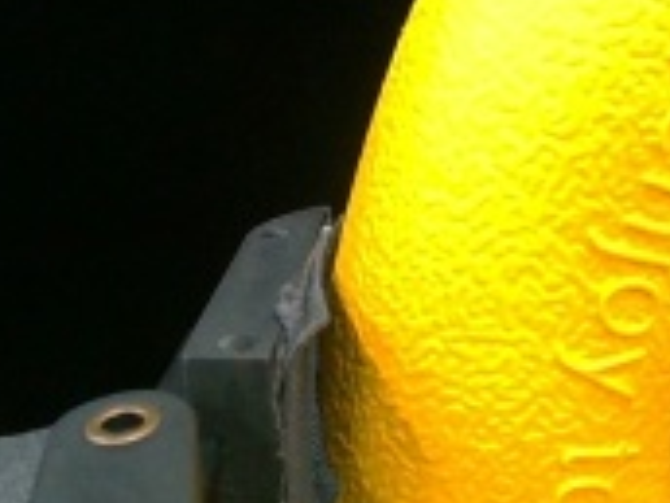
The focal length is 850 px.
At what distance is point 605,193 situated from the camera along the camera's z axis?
0.069 m

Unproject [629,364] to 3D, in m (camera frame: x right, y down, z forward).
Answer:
(0.026, 0.010, 0.073)

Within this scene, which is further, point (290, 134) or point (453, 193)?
point (290, 134)

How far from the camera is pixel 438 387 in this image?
7.7cm

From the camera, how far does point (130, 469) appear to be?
0.067m

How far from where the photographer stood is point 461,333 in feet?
0.247

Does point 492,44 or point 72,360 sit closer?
point 492,44

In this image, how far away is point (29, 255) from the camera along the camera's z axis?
116.0 centimetres

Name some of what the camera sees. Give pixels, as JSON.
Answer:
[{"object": "ring", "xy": [586, 270]}]

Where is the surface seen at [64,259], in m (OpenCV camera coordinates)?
(-0.354, 0.009, 1.173)

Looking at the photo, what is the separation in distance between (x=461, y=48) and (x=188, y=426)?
39mm

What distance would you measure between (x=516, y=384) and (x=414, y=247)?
15 millimetres

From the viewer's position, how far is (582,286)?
0.071 m

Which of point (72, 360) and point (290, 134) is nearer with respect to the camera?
point (290, 134)

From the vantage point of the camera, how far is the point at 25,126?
1.058 meters

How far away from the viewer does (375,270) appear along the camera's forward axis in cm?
8.0

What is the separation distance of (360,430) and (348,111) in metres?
1.051
